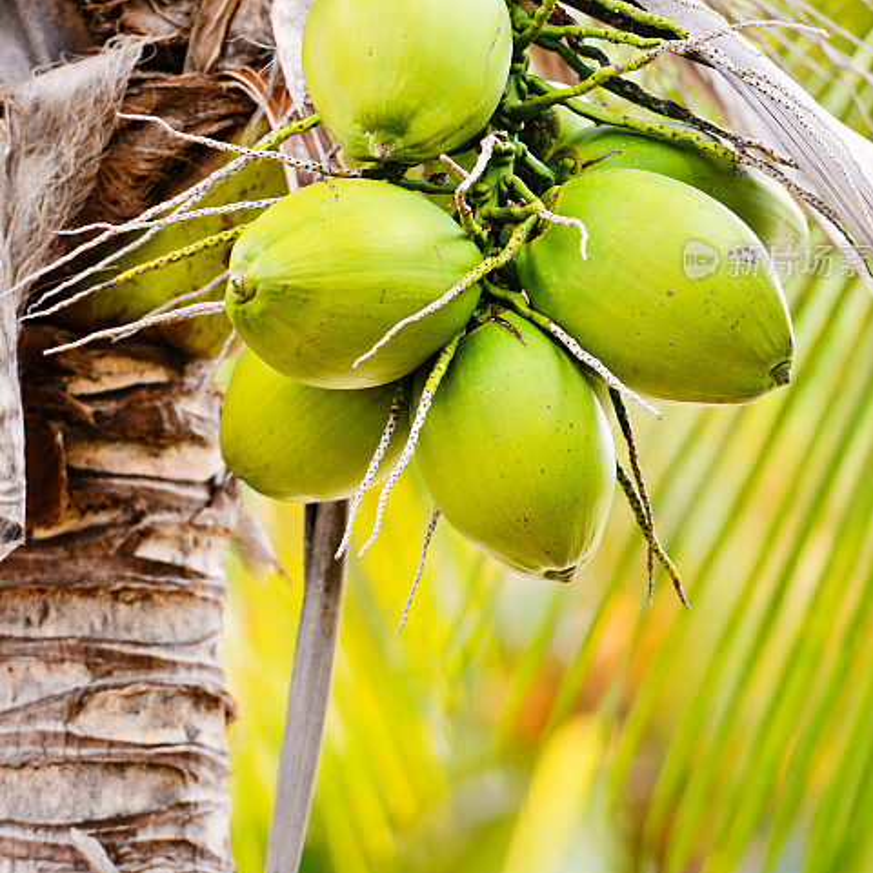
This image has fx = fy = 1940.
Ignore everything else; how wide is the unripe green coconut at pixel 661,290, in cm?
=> 15.6 cm
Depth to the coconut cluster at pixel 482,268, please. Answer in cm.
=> 153.3 cm
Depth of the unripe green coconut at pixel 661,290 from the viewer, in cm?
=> 154.5 cm
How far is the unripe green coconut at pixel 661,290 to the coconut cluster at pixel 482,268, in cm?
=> 14.4 cm
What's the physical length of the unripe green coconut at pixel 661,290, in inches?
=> 9.1 in
